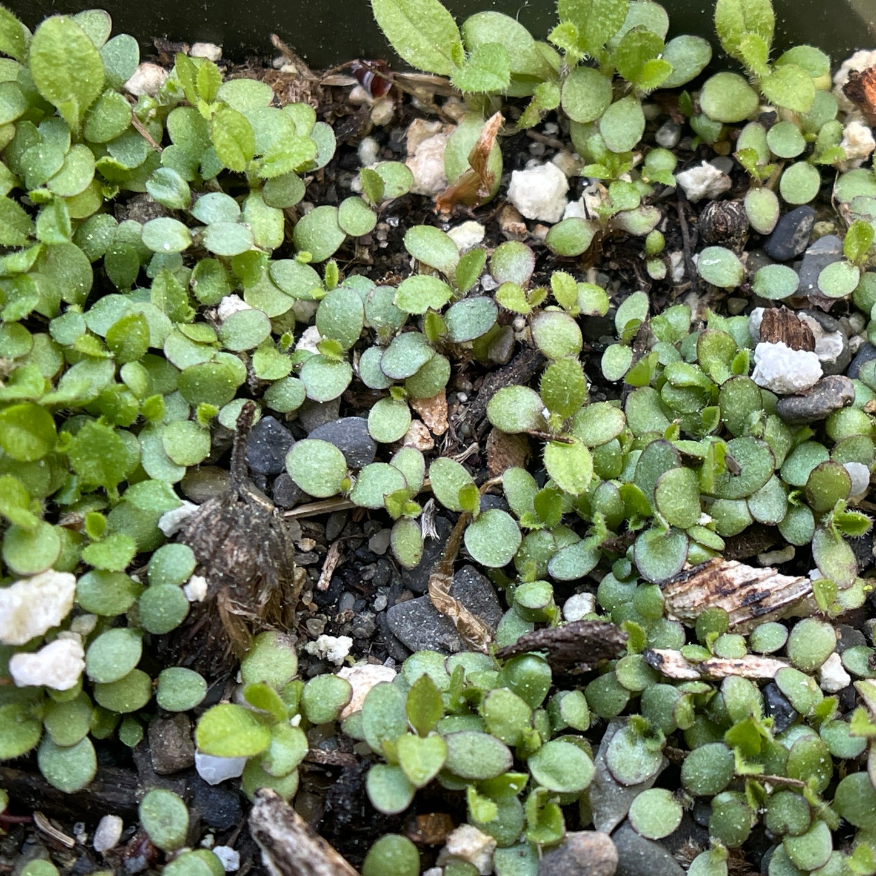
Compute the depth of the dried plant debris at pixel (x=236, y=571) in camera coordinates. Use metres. 0.151m
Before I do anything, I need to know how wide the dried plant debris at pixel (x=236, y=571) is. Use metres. 0.012m
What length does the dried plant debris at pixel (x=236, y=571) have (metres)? 0.032m
